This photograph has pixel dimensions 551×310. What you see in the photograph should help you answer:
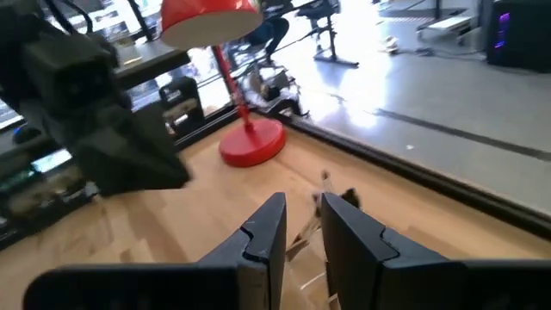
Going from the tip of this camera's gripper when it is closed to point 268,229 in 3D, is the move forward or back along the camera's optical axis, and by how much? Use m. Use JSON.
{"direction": "back", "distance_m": 0.036}

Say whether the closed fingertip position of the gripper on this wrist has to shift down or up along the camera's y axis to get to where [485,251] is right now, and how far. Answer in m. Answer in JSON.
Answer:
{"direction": "down", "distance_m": 0.090}

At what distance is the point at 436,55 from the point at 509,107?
3.641ft

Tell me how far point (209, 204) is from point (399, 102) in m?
2.113

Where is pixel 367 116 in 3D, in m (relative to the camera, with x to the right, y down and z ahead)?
(0.682, -0.299, 2.204)

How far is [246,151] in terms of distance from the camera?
0.557m

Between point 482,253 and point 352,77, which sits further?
point 352,77

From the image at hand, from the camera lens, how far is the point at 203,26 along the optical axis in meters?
0.300

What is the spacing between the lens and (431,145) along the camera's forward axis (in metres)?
1.754

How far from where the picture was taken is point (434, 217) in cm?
36.2

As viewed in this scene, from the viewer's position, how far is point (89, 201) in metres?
0.596

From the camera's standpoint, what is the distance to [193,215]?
1.582ft

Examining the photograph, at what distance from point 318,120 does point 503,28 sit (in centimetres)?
160.6

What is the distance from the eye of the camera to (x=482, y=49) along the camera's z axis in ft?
8.199

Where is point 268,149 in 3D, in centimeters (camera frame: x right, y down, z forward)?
(-2.5, -1.0, 55.5)

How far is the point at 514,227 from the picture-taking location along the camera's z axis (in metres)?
0.323

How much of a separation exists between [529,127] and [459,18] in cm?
187.0

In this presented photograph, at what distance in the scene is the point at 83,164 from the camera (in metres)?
0.204

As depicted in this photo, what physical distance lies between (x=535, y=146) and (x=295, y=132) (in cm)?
165.3

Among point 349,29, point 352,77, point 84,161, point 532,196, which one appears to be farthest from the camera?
point 349,29

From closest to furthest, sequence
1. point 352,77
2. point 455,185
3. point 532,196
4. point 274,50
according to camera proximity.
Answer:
point 455,185, point 532,196, point 352,77, point 274,50

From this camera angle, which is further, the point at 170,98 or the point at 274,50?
the point at 274,50

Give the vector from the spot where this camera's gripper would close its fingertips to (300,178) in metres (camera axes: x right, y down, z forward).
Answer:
(0.023, 0.024, 0.381)

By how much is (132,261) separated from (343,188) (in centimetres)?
34.9

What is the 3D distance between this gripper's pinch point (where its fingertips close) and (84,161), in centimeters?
18.1

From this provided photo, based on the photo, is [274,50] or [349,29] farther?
[349,29]

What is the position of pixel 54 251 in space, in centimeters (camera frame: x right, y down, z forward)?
(-40.5, 17.4, 49.5)
